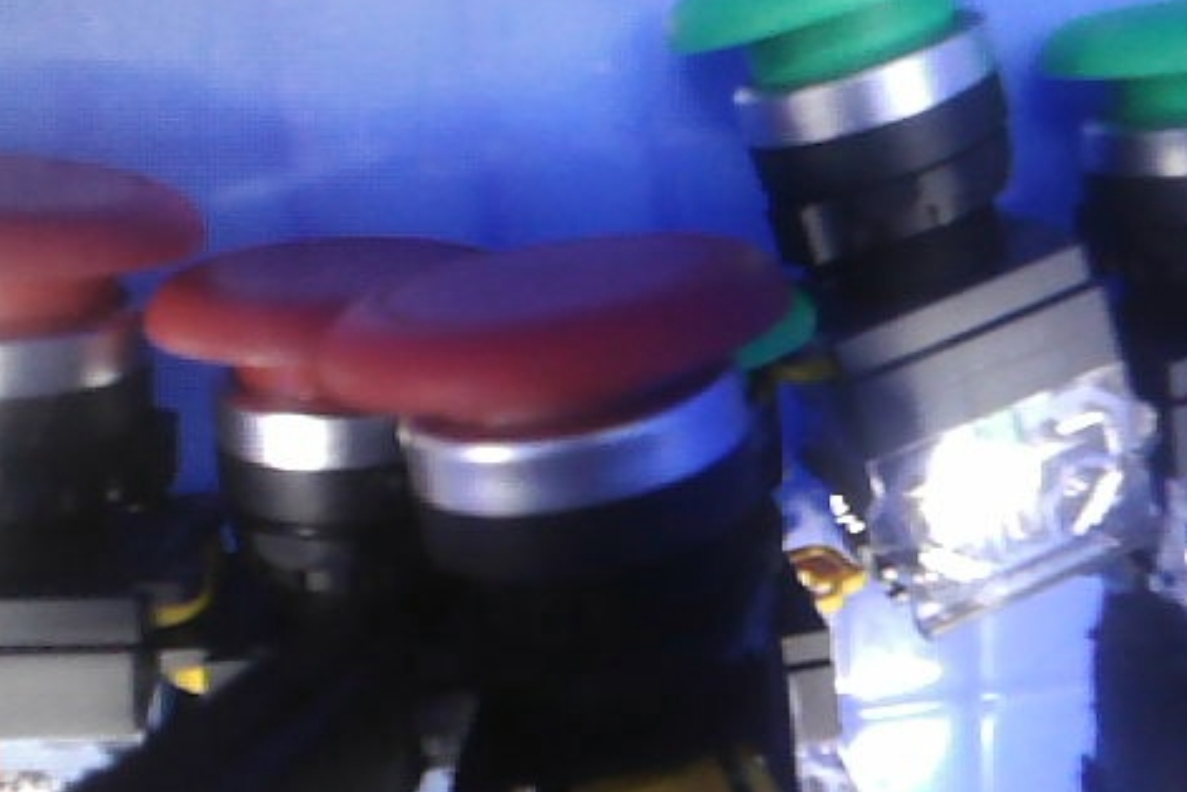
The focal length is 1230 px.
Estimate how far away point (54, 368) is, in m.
0.117
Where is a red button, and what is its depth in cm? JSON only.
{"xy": [536, 340], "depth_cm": 9.6}
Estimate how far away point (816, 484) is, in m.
0.167
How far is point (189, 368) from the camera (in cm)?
14.7
